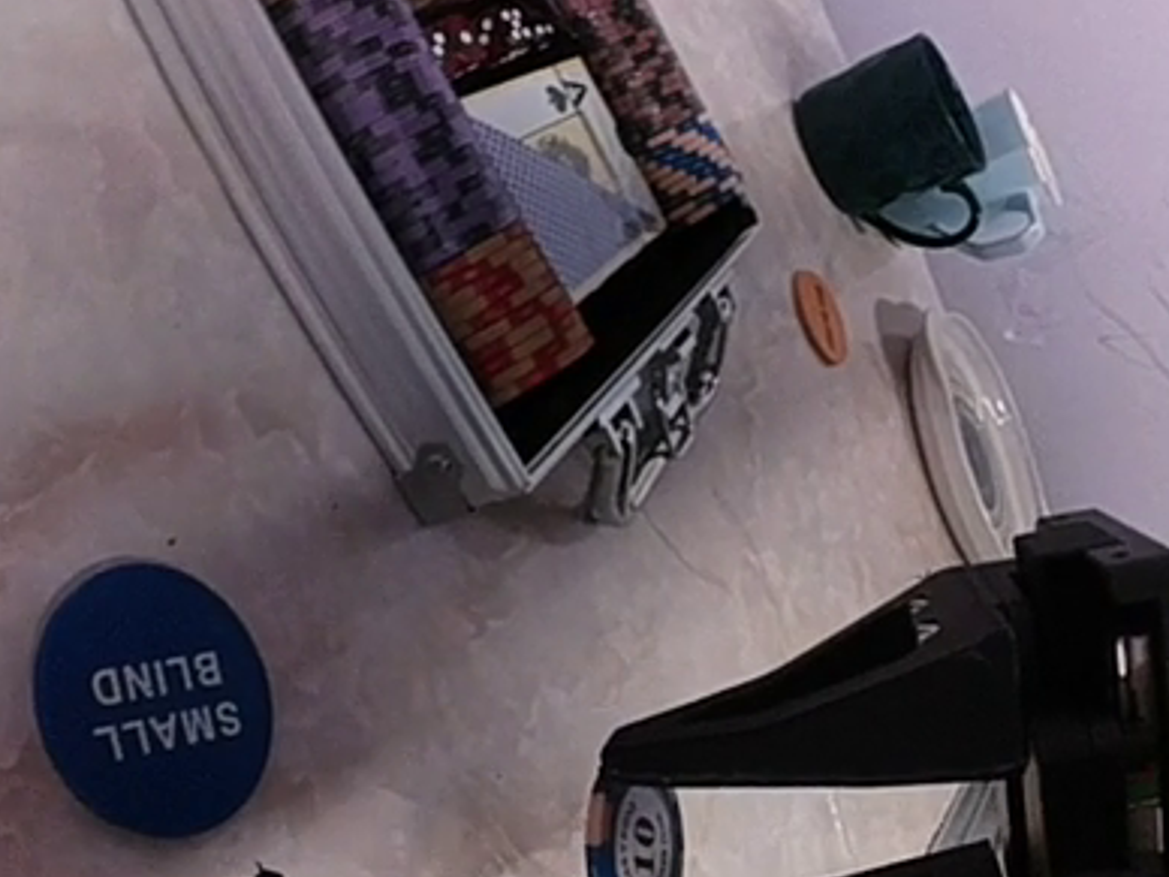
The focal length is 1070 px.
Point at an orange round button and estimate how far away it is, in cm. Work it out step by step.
Pixel: (817, 308)
Endpoints: (806, 272), (836, 364)
Size in pixels = √((836 - 806)² + (364 - 272)²) = 97 px
Real size ≈ 4.8 cm
Distance = focal length · real size / size in pixels = 1070 · 4.8 / 97 = 52.9 cm
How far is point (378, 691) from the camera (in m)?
0.213
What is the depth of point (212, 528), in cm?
18.9
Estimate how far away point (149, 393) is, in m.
0.185
